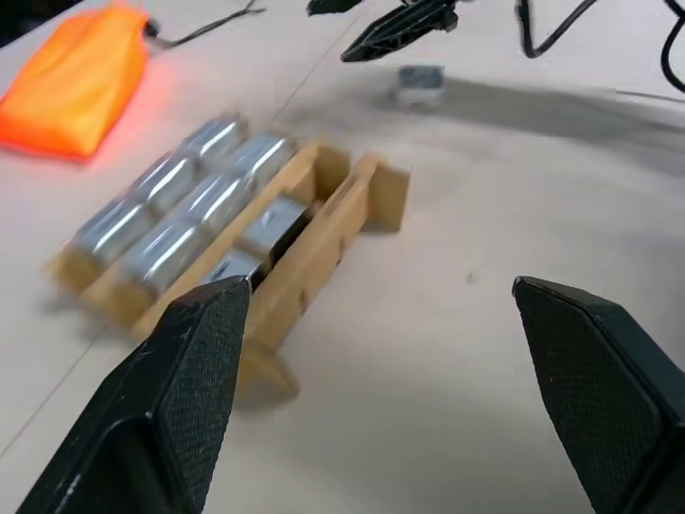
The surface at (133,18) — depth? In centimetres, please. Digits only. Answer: 42.9
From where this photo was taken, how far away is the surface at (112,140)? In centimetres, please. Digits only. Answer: 38.1
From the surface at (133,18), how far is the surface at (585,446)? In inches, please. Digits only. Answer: 20.5
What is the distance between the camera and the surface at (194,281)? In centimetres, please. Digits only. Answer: 22.9
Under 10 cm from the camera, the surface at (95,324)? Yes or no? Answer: No.
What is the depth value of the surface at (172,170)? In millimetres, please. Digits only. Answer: 279
